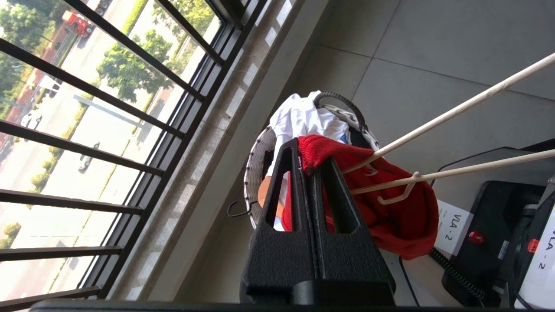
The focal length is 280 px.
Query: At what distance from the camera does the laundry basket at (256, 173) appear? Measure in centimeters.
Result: About 78.0 cm
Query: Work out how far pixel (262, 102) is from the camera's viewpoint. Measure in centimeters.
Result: About 100.5 cm
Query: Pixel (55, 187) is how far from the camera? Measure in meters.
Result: About 0.649 m
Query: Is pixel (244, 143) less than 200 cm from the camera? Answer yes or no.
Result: Yes
